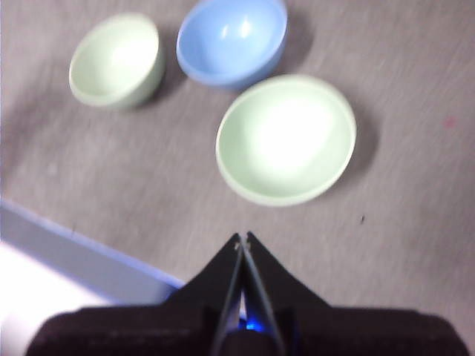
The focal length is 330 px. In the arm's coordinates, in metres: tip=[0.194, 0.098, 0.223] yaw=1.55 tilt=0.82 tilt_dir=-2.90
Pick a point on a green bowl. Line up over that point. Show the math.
Green bowl: pixel (286, 138)
Going straight down, the gripper lands at: (301, 290)
Offset right in the picture ~ -0.005 m
Offset up in the picture ~ 0.166 m
Picture right, in the arm's axes = (cos(yaw), sin(yaw)) = (cos(1.55), sin(1.55)) = (0.021, 1.000)
Picture up, in the arm's axes = (-sin(yaw), cos(yaw)) = (-1.000, 0.021)
Move = offset right * picture right + offset up * picture up = -0.005 * (0.021, 1.000) + 0.166 * (-1.000, 0.021) = (-0.166, -0.002) m
Goal = tip + move = (0.194, 0.098) + (-0.166, -0.002) = (0.028, 0.096) m
Length of the move = sqrt((-0.166)**2 + (-0.002)**2) = 0.166 m
Lined up before the move (within 0.02 m)? 0.166 >= 0.02, so no
